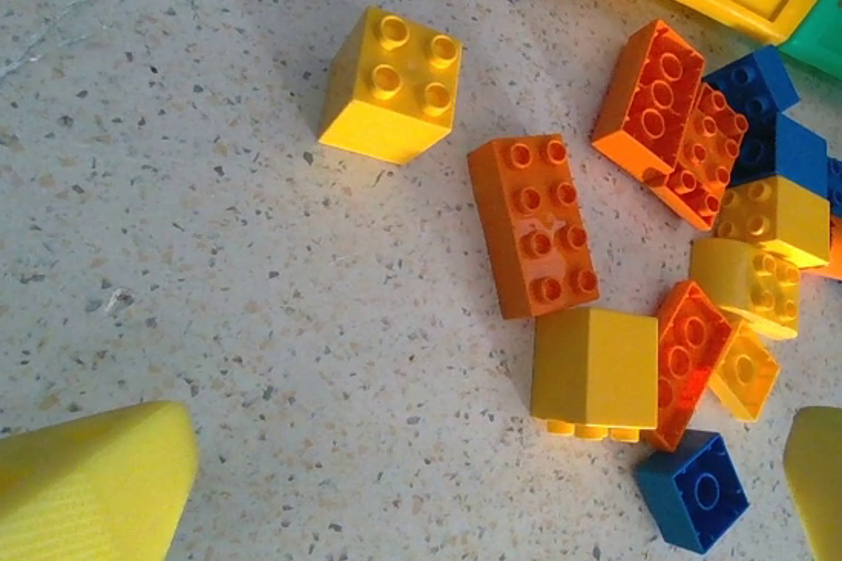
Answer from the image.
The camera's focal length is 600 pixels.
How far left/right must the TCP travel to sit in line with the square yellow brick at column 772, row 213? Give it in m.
Relative to the jaws, the side-to-side position of the square yellow brick at column 772, row 213 is 0.125 m to the right.
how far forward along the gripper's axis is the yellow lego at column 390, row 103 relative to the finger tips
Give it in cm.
Along the tool axis, the yellow lego at column 390, row 103 sits beyond the tool tip by 9.9 cm.
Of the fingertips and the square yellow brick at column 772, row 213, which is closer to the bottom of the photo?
The fingertips are closer to the bottom edge than the square yellow brick at column 772, row 213.
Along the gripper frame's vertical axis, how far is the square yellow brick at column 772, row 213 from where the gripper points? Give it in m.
The up/down move of the end effector in its own frame that lines it up with the square yellow brick at column 772, row 213 is 0.045 m down.
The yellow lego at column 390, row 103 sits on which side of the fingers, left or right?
Compared with the jaws, the yellow lego at column 390, row 103 is off to the left.
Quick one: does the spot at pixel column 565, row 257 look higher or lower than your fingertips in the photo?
The spot at pixel column 565, row 257 is higher in the photo.
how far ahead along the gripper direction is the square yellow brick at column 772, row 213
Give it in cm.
Counting only the direction the gripper points, the square yellow brick at column 772, row 213 is ahead of the jaw tips by 17.0 cm.
